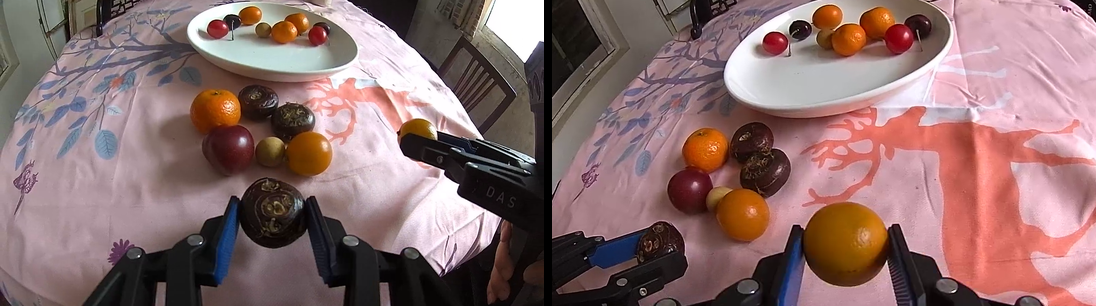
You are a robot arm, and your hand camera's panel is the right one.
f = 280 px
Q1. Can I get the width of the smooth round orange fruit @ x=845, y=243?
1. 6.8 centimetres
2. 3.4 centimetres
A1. 2. 3.4 centimetres

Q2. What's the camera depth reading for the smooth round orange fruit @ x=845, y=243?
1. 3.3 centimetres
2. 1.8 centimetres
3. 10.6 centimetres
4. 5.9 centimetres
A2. 3. 10.6 centimetres

